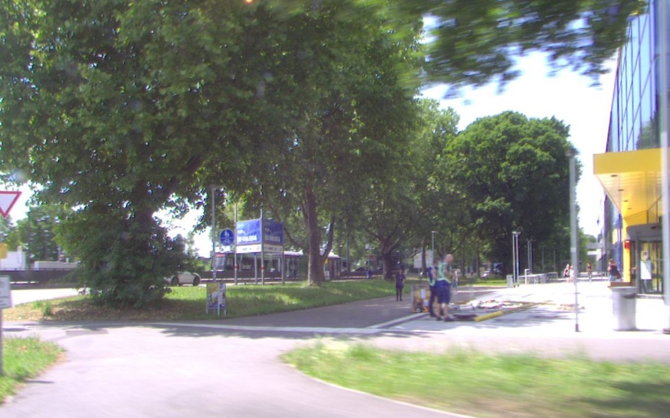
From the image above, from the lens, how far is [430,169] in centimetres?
5890

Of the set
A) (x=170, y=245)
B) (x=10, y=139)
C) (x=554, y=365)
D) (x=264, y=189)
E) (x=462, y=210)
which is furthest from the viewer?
(x=462, y=210)

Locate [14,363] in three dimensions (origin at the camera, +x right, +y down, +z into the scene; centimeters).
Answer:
(-483, 226, 866)

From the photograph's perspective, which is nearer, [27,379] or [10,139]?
[27,379]

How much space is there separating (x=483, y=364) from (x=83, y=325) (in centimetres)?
1172

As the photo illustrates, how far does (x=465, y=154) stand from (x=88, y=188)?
159 ft

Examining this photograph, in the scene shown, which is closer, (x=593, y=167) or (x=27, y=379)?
(x=27, y=379)

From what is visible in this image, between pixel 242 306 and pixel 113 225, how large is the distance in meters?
6.30

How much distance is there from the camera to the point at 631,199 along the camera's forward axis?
25.9 meters

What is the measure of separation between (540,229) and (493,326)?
4908 centimetres

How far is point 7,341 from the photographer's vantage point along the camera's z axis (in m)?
11.5

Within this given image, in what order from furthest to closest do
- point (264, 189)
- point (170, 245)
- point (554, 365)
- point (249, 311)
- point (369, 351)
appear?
1. point (264, 189)
2. point (249, 311)
3. point (170, 245)
4. point (369, 351)
5. point (554, 365)

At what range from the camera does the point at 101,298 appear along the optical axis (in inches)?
757

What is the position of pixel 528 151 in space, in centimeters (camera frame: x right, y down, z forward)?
(1856, -528, 5372)

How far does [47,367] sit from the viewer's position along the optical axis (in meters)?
8.80

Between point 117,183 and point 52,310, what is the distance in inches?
178

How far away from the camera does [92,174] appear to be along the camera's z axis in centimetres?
1908

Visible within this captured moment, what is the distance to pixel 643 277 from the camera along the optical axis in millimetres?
21851

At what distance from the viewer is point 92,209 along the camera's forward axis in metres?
20.9

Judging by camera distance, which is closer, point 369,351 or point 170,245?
point 369,351

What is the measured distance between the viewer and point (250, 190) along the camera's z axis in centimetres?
2692

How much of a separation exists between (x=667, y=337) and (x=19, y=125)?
1887cm

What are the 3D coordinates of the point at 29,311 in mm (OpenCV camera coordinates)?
(-9831, 3209, 18645)
